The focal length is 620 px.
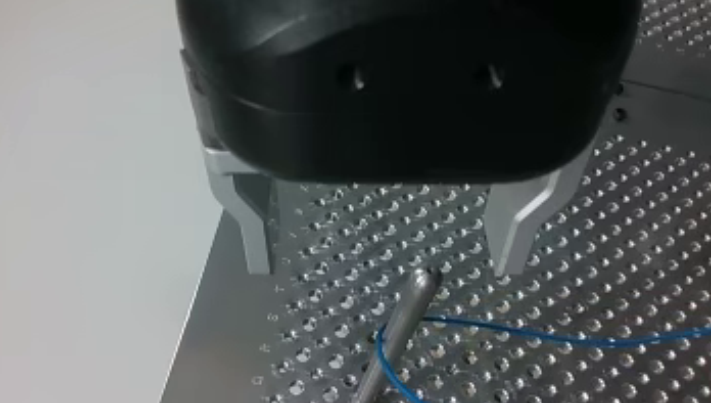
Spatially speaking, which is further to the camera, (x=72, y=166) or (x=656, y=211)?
(x=656, y=211)

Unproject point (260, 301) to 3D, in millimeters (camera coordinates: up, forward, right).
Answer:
(-62, 380, -59)

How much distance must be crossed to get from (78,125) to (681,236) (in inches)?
17.34

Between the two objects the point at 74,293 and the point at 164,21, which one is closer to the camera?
the point at 74,293

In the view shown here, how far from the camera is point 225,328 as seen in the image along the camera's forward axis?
36.7 centimetres

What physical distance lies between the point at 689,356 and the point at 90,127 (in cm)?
43.3

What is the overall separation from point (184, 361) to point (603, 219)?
307mm

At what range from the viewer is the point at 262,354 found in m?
0.362

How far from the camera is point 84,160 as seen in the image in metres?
0.424

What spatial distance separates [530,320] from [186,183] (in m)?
0.247

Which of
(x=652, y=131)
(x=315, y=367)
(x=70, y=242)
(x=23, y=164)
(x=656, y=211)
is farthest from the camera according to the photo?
(x=652, y=131)

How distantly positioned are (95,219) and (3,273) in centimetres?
6.2

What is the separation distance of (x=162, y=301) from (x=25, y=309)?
0.255 ft

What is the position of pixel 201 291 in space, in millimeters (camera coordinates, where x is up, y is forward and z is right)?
(-55, 377, -95)

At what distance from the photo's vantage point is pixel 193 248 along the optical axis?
1.307 ft

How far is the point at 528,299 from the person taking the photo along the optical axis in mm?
409

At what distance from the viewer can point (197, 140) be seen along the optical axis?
1.471 ft

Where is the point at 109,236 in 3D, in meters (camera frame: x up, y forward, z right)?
(-0.022, 0.395, -0.158)

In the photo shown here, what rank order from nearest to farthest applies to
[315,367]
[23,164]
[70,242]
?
[315,367]
[70,242]
[23,164]

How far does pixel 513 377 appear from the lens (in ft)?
1.236

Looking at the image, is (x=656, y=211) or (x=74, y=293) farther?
(x=656, y=211)

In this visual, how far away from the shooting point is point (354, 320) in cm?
38.4

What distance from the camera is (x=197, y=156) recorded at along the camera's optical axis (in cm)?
44.0
